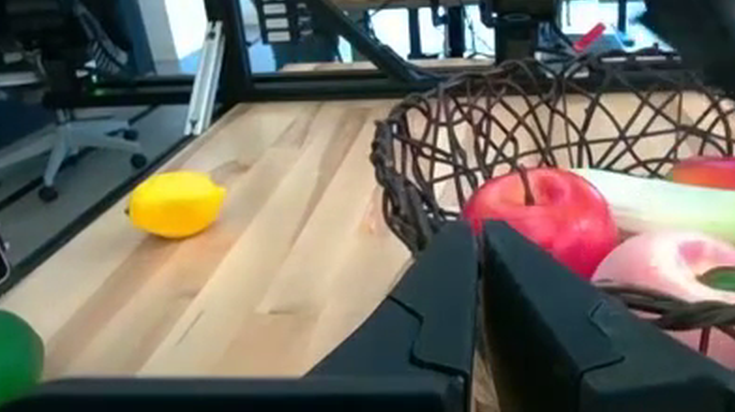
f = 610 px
fingertip distance (the lemon) (mm) ... 408
